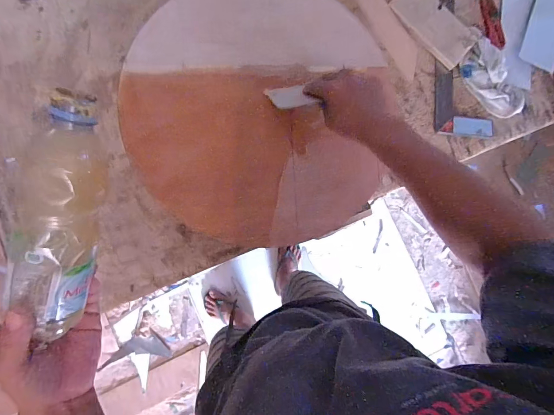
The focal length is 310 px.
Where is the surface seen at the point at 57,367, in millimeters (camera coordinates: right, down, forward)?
(-216, 157, 304)

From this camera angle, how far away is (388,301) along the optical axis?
1382 millimetres

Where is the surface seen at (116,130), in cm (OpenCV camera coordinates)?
(-28.7, -13.8, 55.5)

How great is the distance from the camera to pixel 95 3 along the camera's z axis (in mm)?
567

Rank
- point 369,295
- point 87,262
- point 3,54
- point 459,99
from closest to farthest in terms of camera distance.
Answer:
point 87,262 < point 3,54 < point 459,99 < point 369,295

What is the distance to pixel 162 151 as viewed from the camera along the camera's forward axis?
0.566m

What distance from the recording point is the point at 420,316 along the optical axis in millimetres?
1374

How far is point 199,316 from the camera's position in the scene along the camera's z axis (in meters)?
1.300

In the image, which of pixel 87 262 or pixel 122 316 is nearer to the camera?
pixel 87 262

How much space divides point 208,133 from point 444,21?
1.757 ft

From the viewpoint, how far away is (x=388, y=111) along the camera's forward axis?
0.615 m

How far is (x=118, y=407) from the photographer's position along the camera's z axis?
1201mm

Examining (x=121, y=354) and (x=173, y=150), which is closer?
(x=173, y=150)

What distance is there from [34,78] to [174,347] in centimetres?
108.4

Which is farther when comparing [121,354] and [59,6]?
[121,354]

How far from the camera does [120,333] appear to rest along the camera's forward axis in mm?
1229

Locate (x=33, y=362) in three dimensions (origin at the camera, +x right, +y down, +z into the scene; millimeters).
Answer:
(-224, 142, 284)

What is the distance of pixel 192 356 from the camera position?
128.9 cm

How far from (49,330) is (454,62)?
79.2 cm

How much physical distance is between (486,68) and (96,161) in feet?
2.583

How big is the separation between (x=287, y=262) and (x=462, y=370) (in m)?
1.057

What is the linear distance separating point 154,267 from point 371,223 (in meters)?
1.067

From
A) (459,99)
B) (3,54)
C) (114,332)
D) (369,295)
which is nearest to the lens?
(3,54)
